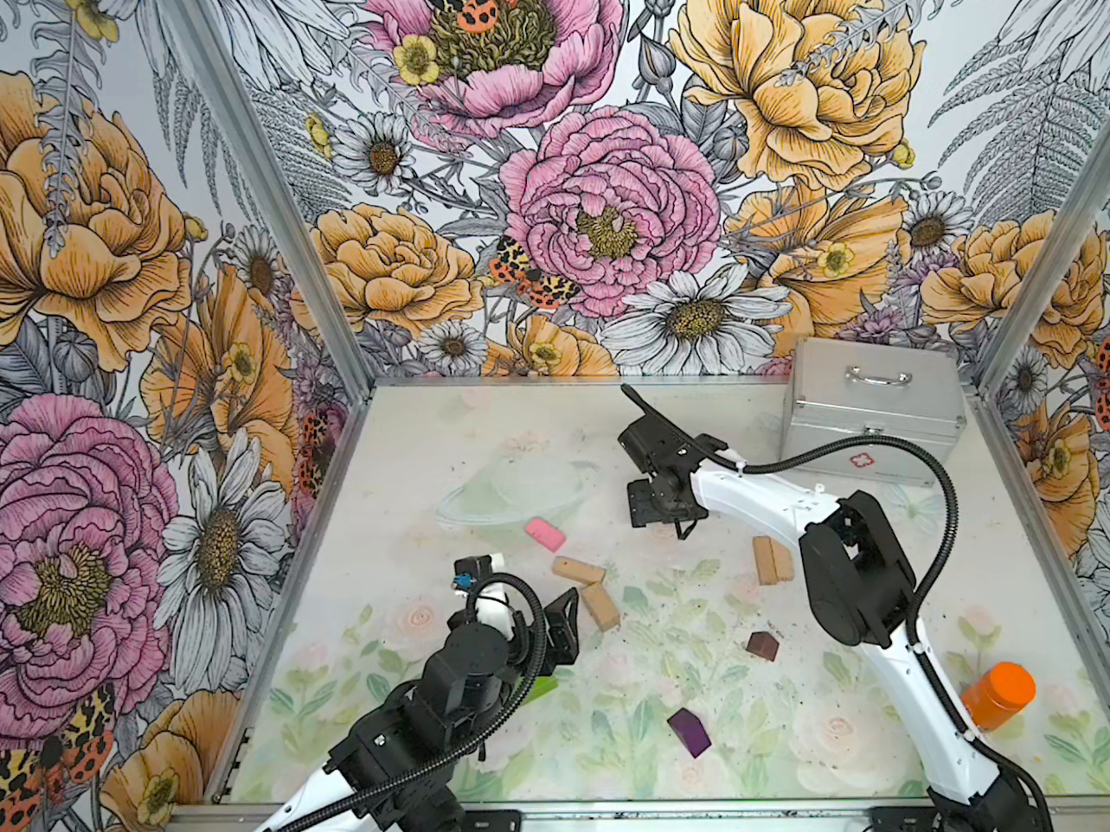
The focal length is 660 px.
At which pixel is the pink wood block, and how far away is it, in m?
(550, 536), 1.014 m
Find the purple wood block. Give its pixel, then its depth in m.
(689, 728), 0.830 m
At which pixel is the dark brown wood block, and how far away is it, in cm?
(761, 643), 89.8 cm
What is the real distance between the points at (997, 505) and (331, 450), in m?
1.157
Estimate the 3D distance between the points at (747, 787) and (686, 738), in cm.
9.1
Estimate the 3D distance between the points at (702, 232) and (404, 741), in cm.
81.2
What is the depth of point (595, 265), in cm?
108.1
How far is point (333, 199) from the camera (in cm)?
99.2
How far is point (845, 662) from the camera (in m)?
0.897
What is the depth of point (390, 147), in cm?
94.1
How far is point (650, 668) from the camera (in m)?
0.895
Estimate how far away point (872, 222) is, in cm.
102.8
